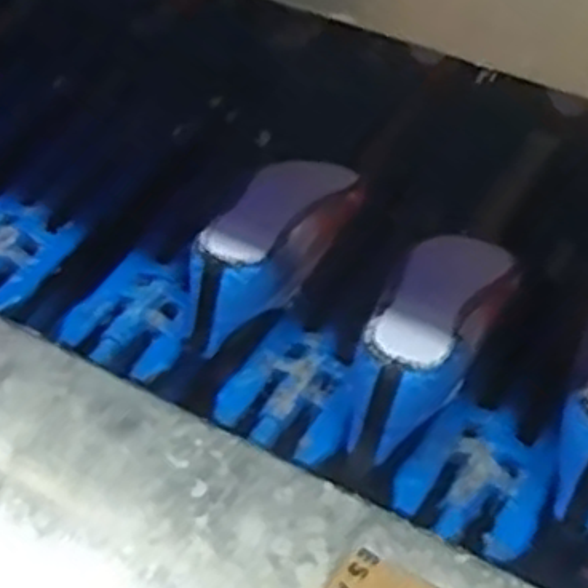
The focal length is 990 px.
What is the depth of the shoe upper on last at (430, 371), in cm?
71.1
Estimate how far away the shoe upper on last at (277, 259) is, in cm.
77.8
